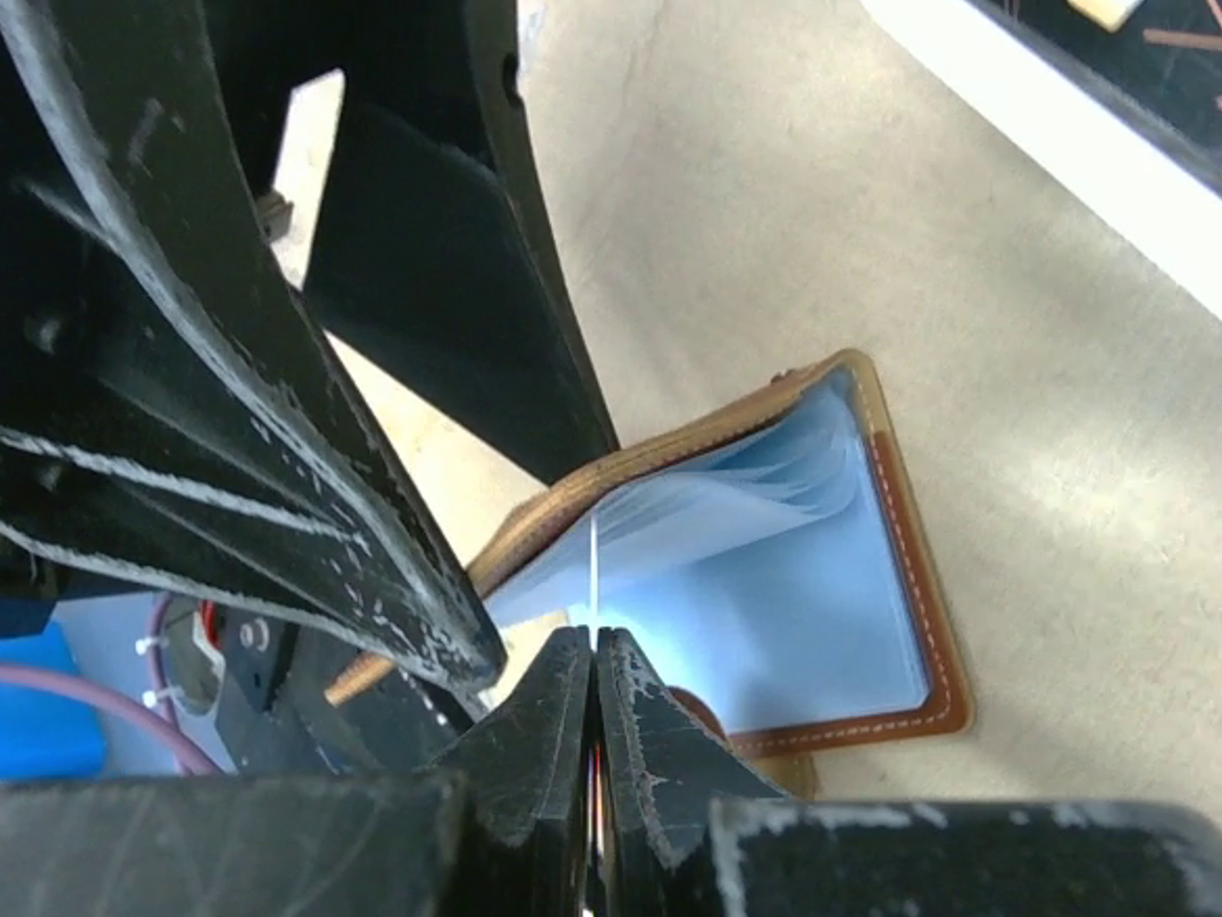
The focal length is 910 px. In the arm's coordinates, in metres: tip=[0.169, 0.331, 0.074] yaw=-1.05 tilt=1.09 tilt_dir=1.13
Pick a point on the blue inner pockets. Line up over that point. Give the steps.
Blue inner pockets: at (753, 588)
Spot straight below the gripper: (813, 621)
Gap right in the image ≈ -0.015 m
Gap up in the image ≈ 0.006 m
Image right, in the arm's axes = (cos(yaw), sin(yaw)) = (cos(-1.05), sin(-1.05)) = (0.498, -0.867)
Image up, in the arm's axes = (-sin(yaw), cos(yaw)) = (0.867, 0.498)
Move = gap right * image right + gap up * image up = -0.015 * (0.498, -0.867) + 0.006 * (0.867, 0.498) = (-0.002, 0.016) m
Goal = tip + move = (0.169, 0.331) + (-0.002, 0.016) = (0.167, 0.347) m
Distance to move = sqrt((-0.002)^2 + 0.016^2) = 0.016 m
Lined up before the move (within 0.02 m)? 0.016 < 0.02, so yes
